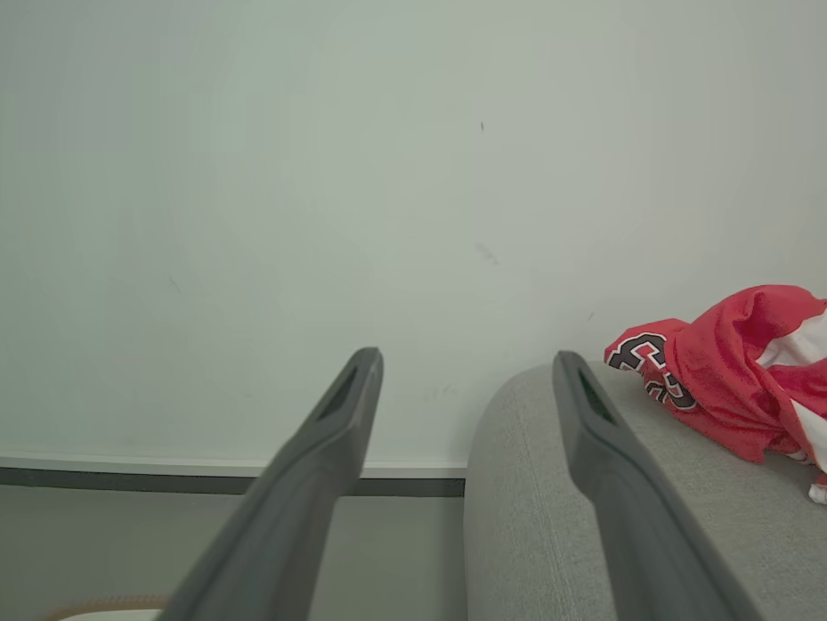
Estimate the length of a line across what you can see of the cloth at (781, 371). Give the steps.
True size ≈ 13.6 cm
Opposite edges: (733, 452), (824, 301)
Size in pixels = sqrt((824 - 733)^2 + (452 - 301)^2) = 176 px
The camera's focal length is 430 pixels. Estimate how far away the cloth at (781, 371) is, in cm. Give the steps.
Depth = focal length * true size / size in pixels = 430 * 13.6 / 176 = 33.2 cm
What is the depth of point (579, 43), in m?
0.50
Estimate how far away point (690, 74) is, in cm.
51.6
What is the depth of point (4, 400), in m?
0.65
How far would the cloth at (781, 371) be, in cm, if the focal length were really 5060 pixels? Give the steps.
Depth = focal length * true size / size in pixels = 5060 * 13.6 / 176 = 391.0 cm
